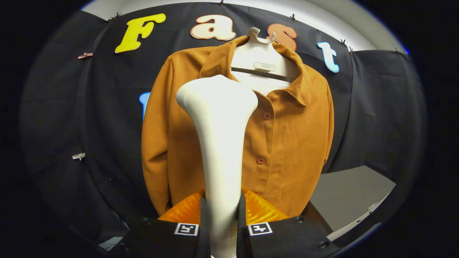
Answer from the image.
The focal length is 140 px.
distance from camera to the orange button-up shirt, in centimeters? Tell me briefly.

I'd estimate 26.9 cm.

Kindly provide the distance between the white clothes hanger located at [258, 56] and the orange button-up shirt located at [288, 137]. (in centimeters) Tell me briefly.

Looks like 20.4 cm.

